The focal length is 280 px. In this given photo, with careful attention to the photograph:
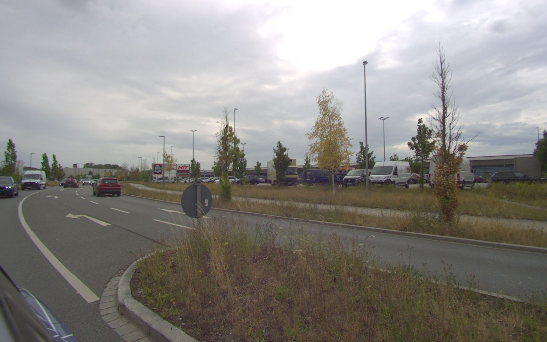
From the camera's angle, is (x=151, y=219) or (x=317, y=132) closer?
(x=151, y=219)

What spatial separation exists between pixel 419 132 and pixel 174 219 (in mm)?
16641

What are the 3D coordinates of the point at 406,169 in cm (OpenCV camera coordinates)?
(1287, -5, 2660)

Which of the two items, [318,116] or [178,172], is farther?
[178,172]

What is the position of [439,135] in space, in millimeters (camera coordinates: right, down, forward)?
(5523, -1084, 9205)

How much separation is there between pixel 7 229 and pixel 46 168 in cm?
6470

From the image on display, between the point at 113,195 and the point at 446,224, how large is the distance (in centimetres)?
2434

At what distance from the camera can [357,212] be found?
11.7 m

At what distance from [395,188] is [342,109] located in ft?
26.8

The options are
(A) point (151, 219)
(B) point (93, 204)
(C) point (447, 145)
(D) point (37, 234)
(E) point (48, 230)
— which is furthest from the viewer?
(B) point (93, 204)

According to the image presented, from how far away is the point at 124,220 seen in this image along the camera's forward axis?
10.4 m

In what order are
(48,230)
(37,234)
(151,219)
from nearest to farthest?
(37,234), (48,230), (151,219)

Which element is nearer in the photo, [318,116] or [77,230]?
[77,230]

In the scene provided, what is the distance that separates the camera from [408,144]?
19481 millimetres

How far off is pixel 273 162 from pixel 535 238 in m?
25.6

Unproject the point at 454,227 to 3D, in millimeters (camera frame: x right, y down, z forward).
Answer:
(5406, 1622, 8308)

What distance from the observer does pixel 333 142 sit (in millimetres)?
18676

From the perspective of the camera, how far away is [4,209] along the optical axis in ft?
48.0

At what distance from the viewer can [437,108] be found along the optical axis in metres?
8.78

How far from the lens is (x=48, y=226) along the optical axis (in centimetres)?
885

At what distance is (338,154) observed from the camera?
18.0 meters

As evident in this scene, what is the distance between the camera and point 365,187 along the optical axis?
23.8 m

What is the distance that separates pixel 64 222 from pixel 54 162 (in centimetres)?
7546
